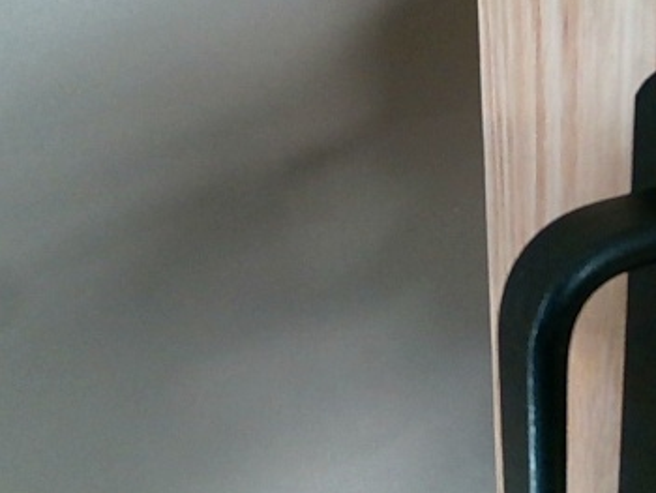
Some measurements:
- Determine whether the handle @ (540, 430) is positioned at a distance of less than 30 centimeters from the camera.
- yes
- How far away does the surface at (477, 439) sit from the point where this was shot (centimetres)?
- approx. 44.8 centimeters
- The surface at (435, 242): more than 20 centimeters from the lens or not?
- yes
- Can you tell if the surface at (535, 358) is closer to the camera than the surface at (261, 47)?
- yes
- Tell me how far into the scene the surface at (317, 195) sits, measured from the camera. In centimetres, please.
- approx. 35.8 centimeters
